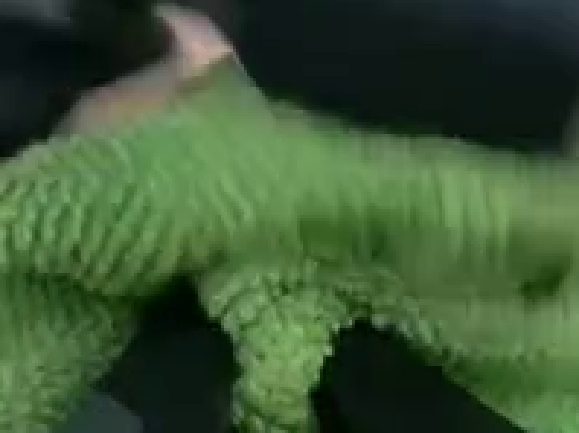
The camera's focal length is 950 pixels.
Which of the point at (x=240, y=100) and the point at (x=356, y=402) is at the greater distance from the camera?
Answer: the point at (x=240, y=100)
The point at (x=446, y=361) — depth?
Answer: roughly 94 millimetres
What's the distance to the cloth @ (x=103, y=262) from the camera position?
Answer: roughly 87 millimetres
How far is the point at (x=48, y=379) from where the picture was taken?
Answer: roughly 85 millimetres
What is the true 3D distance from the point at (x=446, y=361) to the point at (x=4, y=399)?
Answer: roughly 42 millimetres
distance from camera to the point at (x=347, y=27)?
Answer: roughly 97 millimetres
